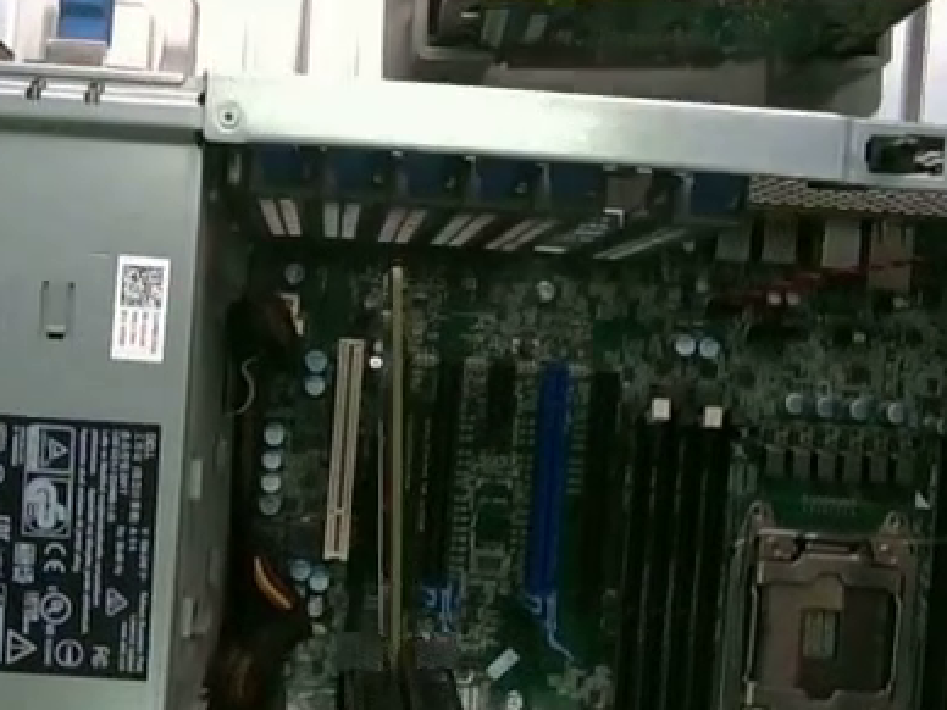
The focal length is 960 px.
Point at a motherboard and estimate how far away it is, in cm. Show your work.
Pixel: (662, 498)
Edges: (257, 504), (940, 524)
Apparent size = √((940 − 257)² + (524 − 504)²) = 683 px
Physical size ≈ 27.5 cm
Distance from the camera = focal length × physical size / apparent size = 960 × 27.5 / 683 = 38.7 cm
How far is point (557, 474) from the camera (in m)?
0.377
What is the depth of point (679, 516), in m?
0.382
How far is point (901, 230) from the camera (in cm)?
35.5
